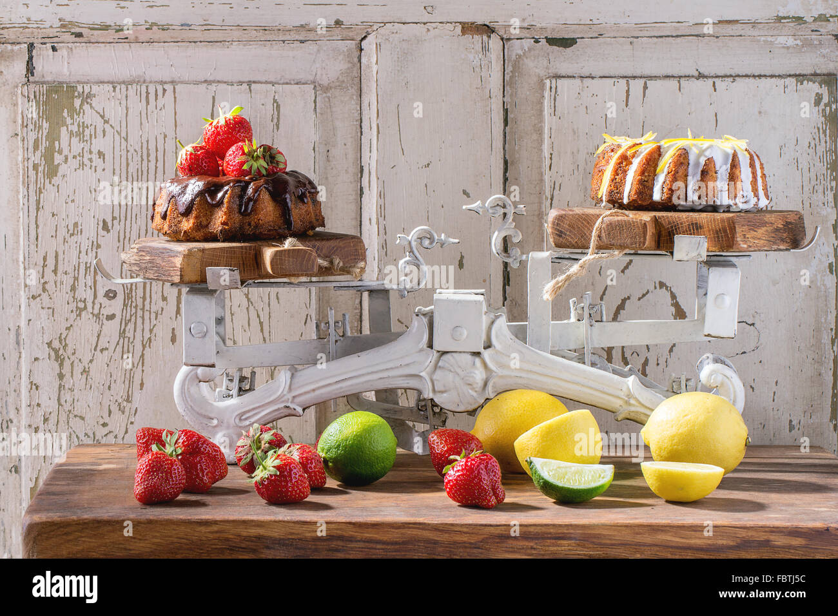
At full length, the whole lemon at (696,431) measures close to 76 millimetres.
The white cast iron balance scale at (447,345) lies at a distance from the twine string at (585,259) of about 125 millimetres.
